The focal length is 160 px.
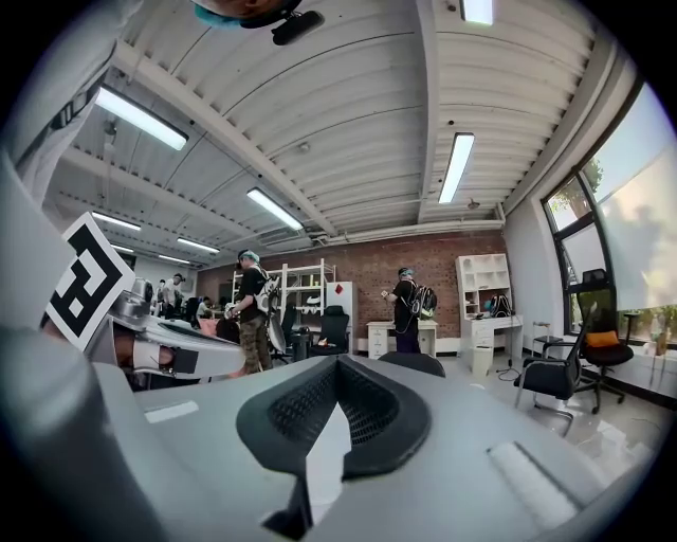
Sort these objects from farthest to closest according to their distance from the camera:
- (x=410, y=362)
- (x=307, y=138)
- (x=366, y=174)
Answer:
(x=366, y=174), (x=307, y=138), (x=410, y=362)

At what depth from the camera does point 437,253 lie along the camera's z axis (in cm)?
297.8

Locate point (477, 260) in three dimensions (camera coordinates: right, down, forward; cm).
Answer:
(258.4, -27.5, 241.5)

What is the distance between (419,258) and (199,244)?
5367mm

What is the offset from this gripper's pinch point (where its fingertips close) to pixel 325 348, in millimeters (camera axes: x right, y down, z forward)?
(-183, 1006, 2090)

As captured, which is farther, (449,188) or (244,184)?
(244,184)

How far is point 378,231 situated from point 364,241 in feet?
1.794

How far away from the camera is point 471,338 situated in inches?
78.72

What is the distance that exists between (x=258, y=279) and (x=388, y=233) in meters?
2.549

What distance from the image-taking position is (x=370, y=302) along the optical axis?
333.3cm

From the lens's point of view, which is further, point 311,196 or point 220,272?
point 220,272

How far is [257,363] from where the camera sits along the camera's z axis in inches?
62.01

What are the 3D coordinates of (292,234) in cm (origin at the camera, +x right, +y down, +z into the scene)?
(-104.8, -94.1, 351.1)

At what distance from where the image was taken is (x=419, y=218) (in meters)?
2.840

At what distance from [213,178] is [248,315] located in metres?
2.135

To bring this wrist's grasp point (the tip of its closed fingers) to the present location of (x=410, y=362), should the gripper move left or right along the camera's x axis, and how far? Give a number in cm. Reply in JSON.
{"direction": "right", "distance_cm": 42.7}

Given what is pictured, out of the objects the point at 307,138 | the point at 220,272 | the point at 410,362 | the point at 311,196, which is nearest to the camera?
the point at 410,362

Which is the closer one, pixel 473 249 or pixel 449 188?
pixel 449 188

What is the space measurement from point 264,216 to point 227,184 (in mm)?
1091

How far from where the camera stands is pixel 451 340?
8.536ft

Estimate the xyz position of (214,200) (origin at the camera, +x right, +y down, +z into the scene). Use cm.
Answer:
(-228.0, -138.1, 234.4)

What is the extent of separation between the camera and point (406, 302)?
76.74 inches

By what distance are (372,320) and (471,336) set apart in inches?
72.90

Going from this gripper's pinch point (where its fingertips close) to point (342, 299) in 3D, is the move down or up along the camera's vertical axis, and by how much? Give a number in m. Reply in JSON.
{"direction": "down", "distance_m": 0.379}

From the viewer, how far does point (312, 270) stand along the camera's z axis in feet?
11.305

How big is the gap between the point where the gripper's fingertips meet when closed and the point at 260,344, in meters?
1.936

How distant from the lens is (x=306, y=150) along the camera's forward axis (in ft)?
5.252
